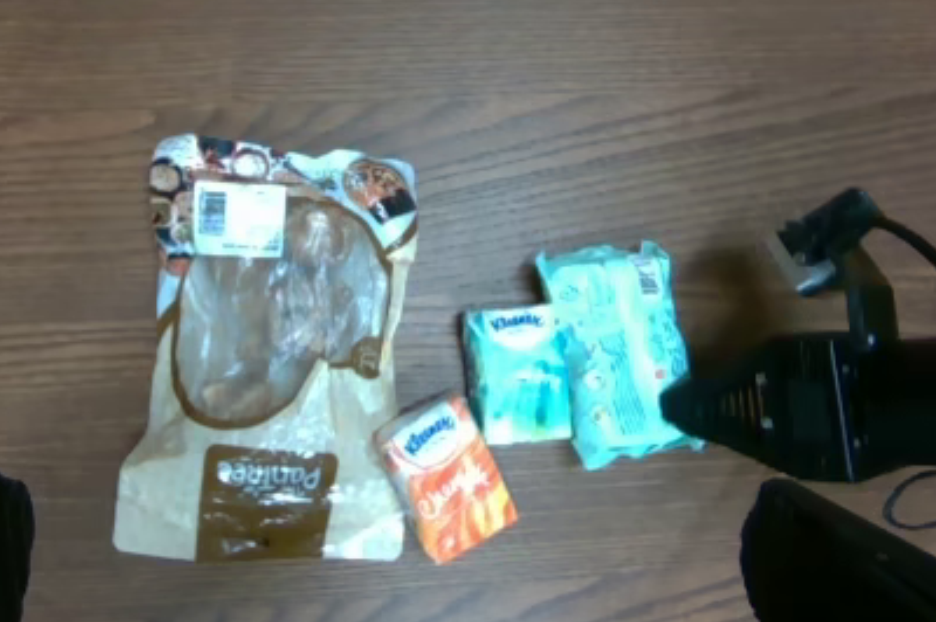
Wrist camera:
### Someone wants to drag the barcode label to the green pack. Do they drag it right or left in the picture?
Right

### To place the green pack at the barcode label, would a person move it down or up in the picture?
Up

